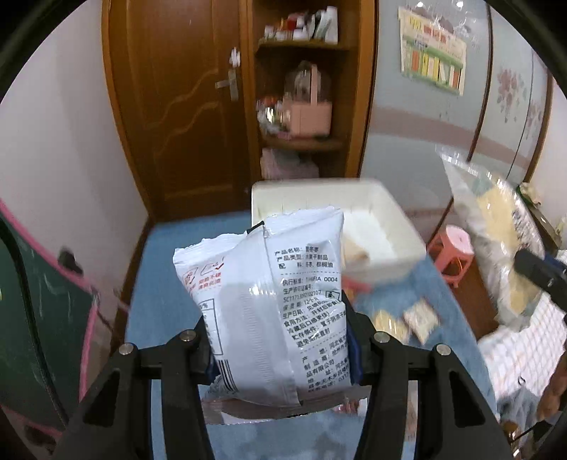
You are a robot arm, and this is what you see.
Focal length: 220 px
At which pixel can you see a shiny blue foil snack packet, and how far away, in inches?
This photo doesn't show any shiny blue foil snack packet.

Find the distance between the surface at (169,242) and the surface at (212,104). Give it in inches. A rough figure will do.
About 40 inches.

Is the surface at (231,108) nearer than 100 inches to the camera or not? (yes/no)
Yes.

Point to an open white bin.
(375,212)

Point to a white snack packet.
(269,289)

